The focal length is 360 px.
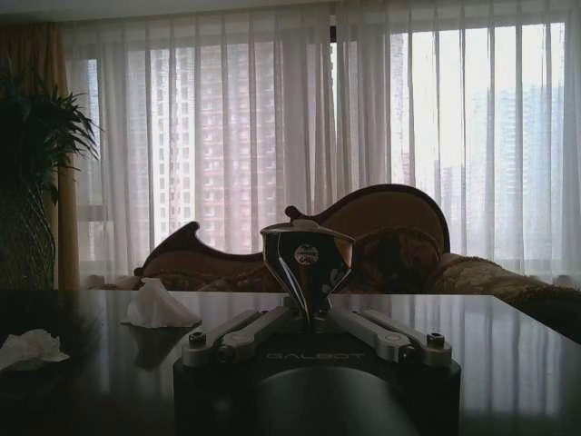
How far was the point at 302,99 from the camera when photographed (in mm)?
2442

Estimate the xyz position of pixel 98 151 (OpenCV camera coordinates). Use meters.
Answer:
(-1.396, -0.513, 2.611)

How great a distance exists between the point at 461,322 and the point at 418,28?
2473mm

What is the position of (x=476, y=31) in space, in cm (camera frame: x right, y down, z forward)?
(124.6, -124.6, 231.6)

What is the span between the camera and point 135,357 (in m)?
0.38

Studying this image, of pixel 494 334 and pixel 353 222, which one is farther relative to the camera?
pixel 353 222

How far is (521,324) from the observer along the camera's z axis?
1.480 ft

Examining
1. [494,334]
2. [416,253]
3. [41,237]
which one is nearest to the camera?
[494,334]

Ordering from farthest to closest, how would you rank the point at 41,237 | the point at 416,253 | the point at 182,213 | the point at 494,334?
the point at 182,213 > the point at 41,237 > the point at 416,253 > the point at 494,334

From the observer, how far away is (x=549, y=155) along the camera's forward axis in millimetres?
2282

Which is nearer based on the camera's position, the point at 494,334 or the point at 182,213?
the point at 494,334

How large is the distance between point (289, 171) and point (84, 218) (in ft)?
5.17

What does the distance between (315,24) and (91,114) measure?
5.731ft

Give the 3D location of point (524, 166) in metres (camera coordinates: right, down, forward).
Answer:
(1.553, -0.352, 2.302)

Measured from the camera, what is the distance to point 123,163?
2592mm

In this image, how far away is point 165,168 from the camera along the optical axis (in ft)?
8.38

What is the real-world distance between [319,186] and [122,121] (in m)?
1.52

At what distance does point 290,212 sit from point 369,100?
1091 millimetres

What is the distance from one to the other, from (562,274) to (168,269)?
2451 millimetres

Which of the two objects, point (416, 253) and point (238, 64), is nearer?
point (416, 253)

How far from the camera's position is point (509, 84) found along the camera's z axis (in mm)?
2301

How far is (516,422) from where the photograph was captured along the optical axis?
236 millimetres

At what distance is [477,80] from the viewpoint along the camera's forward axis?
2.32 m
